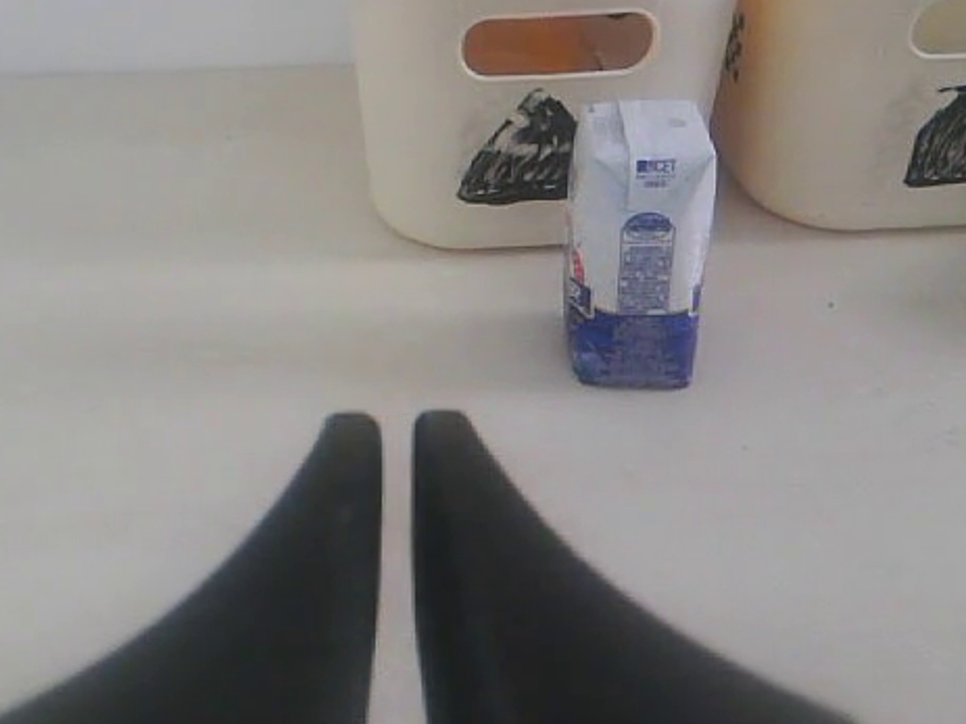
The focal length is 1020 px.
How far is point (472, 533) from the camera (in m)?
0.087
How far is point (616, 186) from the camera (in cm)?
35.2
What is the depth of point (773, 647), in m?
0.304
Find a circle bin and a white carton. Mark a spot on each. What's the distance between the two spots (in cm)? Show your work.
Circle bin: pixel (468, 142), depth ~ 44.7 cm
White carton: pixel (643, 159), depth ~ 34.6 cm
Difference in the image plane ~ 5.5 cm
Depth difference = 44.7 - 34.6 = 10.1 cm
Total distance = sqrt(difference in the image plane**2 + depth difference**2) = sqrt(5.5**2 + 10.1**2) = 11.5 cm
